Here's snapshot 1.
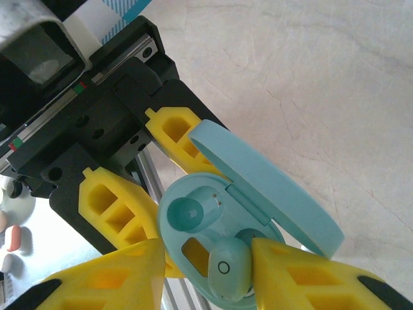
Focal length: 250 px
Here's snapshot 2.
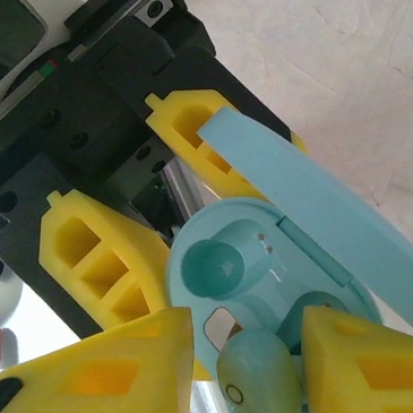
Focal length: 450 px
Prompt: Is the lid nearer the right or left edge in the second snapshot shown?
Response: right

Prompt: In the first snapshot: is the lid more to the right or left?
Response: right

